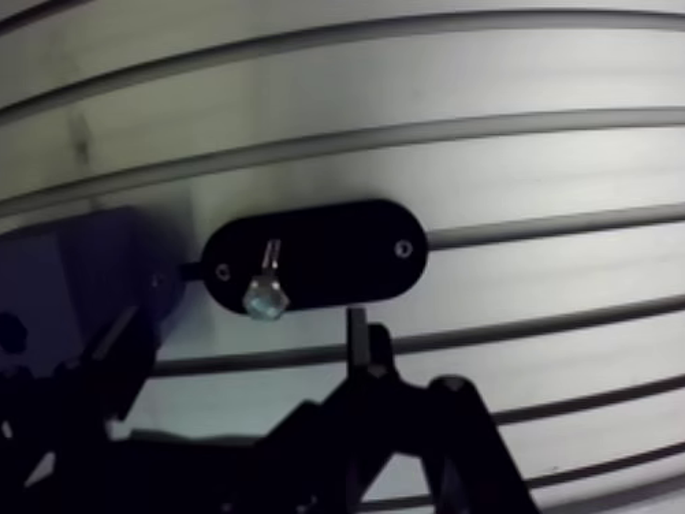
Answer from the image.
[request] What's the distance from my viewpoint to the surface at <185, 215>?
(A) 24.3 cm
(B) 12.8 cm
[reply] A
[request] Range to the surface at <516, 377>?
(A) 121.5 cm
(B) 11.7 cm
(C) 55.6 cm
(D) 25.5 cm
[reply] D
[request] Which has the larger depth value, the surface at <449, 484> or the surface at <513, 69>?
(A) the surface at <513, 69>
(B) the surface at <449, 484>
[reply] A
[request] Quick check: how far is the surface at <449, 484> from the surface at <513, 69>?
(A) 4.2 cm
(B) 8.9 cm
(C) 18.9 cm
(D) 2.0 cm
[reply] C
